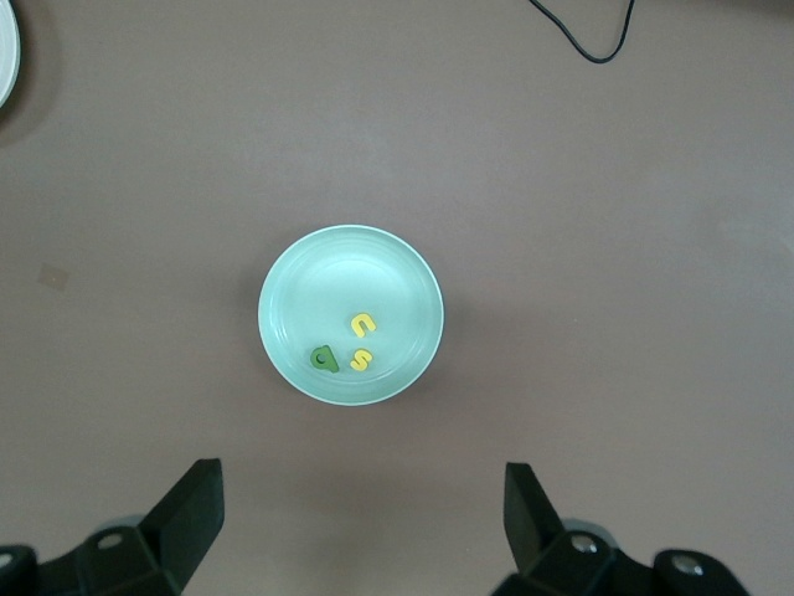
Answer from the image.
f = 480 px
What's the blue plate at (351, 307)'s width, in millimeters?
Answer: Best guess: 198 mm.
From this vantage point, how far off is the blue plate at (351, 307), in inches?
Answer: It's roughly 21.1 in from the lens.
